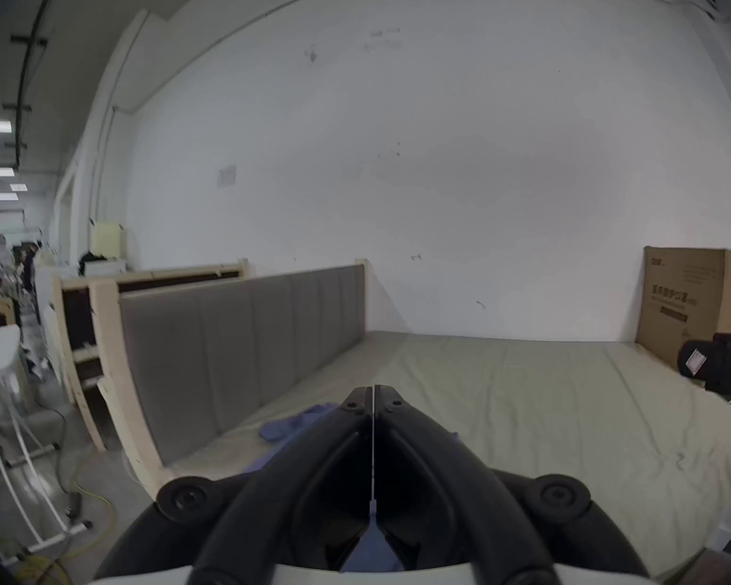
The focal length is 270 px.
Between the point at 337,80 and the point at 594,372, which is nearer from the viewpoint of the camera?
the point at 594,372

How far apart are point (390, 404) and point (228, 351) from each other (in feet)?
1.875

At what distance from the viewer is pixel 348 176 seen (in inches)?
54.22

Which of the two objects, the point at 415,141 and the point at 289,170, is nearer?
the point at 415,141

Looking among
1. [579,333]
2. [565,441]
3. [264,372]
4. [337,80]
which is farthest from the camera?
[337,80]

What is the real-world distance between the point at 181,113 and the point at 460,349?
319.6 cm

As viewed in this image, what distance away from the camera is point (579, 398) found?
0.591m

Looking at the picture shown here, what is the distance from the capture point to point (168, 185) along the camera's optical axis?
2.019m

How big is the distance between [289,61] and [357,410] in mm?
2218

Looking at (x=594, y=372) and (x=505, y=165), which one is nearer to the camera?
(x=594, y=372)

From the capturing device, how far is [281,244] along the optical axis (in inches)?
62.50

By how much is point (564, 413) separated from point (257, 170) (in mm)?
2002

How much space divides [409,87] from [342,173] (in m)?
0.628

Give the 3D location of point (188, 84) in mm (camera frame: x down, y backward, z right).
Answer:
(-2175, -1846, -1916)

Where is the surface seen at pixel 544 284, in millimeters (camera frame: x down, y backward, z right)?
(-30, -1097, 854)

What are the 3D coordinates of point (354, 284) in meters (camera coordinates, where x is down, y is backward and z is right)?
(-0.037, -1.222, -0.050)

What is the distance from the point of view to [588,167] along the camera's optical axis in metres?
0.910

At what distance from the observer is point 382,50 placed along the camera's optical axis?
1175mm

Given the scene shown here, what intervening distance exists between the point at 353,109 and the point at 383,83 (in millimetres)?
239

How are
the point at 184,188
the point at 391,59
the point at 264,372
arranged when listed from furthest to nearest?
the point at 184,188 → the point at 391,59 → the point at 264,372

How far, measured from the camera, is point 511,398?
67.0 centimetres

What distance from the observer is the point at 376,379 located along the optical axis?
0.861 meters

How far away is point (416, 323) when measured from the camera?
4.445 feet
